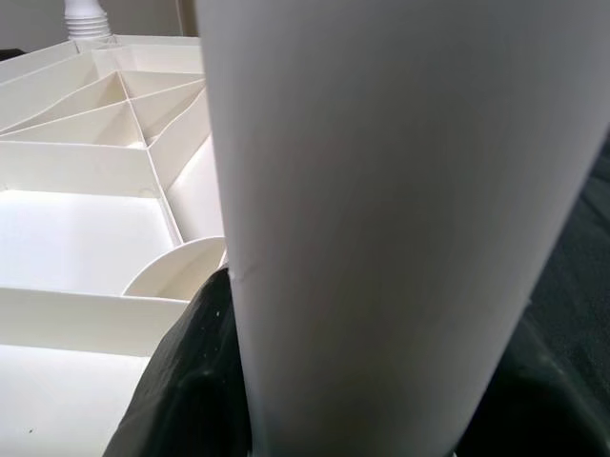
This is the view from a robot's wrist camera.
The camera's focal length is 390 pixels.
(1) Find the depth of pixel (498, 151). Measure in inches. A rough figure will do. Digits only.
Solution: 2
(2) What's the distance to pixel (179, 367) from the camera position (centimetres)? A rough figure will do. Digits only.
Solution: 6
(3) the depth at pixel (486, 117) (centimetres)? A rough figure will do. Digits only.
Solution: 4
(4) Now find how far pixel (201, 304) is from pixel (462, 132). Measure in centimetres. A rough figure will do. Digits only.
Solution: 5
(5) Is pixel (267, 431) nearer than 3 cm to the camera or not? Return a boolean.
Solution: false
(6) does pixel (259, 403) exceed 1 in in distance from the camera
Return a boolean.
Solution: true
